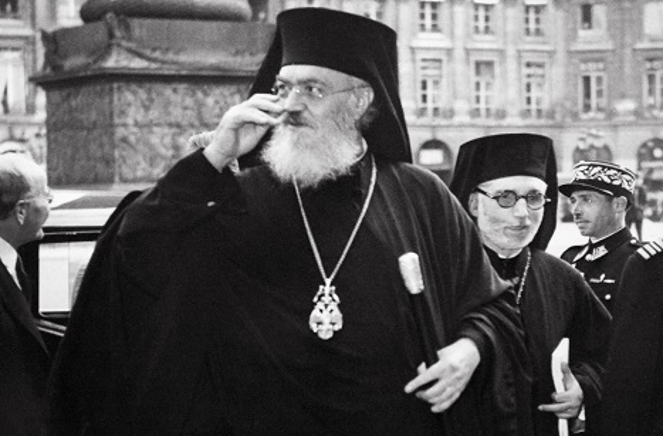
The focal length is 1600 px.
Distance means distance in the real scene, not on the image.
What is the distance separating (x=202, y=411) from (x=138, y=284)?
389 mm

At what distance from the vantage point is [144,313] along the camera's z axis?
4403mm

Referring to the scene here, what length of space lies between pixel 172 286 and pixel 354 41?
2.81 feet

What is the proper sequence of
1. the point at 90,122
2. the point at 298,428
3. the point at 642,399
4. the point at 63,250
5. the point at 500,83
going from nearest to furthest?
the point at 298,428 < the point at 642,399 < the point at 63,250 < the point at 90,122 < the point at 500,83

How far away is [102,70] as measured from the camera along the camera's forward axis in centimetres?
1146

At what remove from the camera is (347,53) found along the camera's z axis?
4490mm

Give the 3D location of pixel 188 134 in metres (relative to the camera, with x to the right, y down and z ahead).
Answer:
(-1.04, -0.61, 11.64)

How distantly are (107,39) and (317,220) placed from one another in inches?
294

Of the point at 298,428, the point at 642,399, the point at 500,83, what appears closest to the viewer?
the point at 298,428

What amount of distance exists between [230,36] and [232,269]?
25.1 feet

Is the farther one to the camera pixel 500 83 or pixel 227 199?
pixel 500 83

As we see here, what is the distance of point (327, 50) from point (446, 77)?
5312 cm

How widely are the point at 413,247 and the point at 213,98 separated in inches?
293

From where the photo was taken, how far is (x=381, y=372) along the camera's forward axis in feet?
13.8

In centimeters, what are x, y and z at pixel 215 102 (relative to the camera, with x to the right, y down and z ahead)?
(-85, -84, 1170)

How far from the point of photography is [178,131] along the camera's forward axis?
38.1 ft

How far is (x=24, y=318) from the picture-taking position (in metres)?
4.87

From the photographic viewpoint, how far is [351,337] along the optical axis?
421 centimetres

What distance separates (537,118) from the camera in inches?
2379

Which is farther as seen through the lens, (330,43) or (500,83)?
(500,83)

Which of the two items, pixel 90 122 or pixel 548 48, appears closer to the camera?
pixel 90 122

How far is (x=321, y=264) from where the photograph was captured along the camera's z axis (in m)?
4.32

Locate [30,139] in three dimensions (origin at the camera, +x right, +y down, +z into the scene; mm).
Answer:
(-10010, -2597, 53148)
